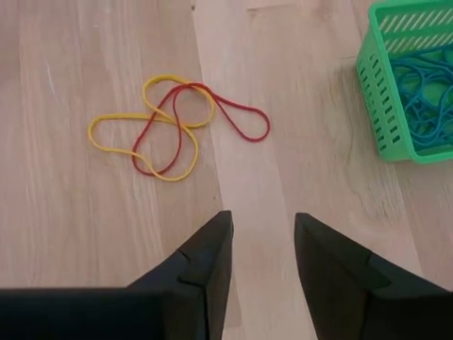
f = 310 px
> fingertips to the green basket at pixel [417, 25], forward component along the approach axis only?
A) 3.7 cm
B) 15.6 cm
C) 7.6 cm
B
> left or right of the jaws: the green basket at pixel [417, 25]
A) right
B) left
A
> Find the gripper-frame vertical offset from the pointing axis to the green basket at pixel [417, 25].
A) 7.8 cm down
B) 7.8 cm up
B
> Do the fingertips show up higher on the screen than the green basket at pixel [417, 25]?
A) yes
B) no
B
